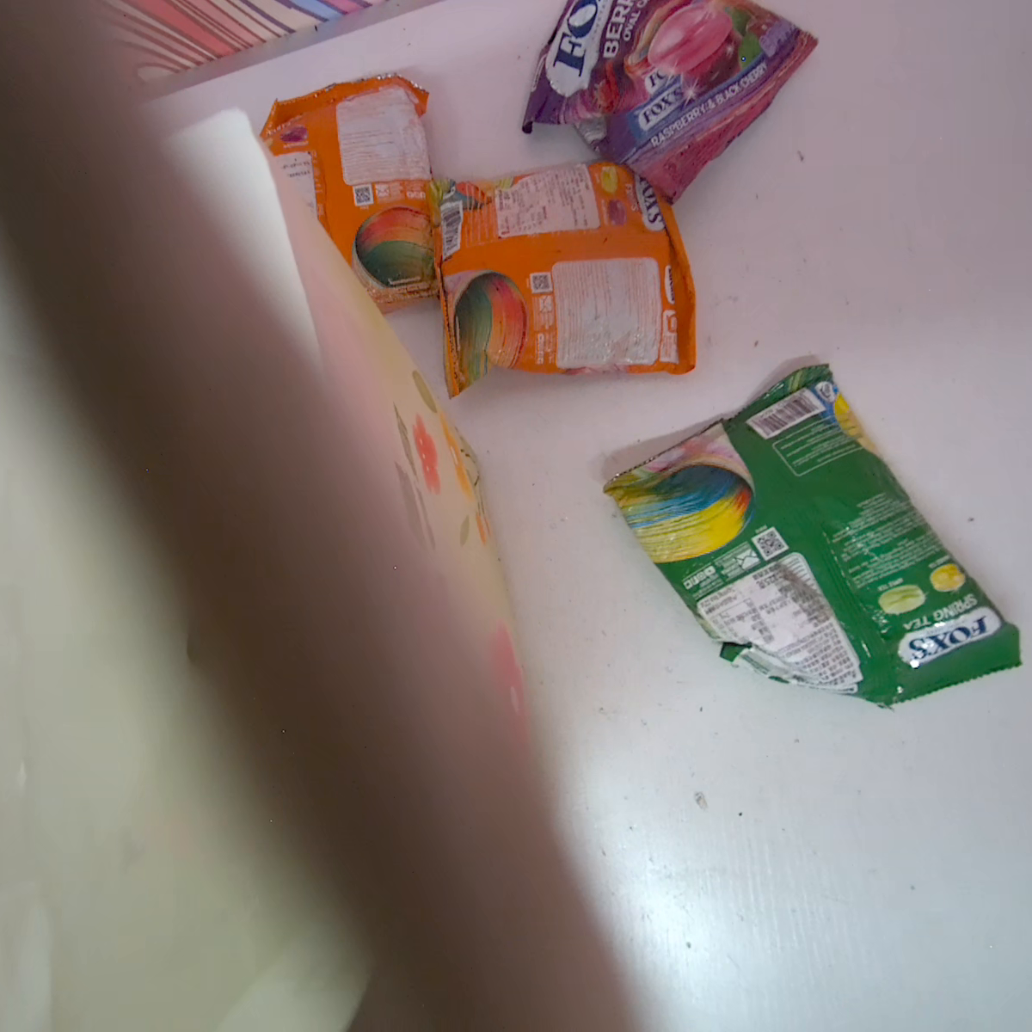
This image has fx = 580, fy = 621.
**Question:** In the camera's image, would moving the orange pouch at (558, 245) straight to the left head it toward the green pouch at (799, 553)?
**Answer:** no

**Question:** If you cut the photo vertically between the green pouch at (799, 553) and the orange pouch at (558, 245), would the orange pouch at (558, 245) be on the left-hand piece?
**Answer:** yes

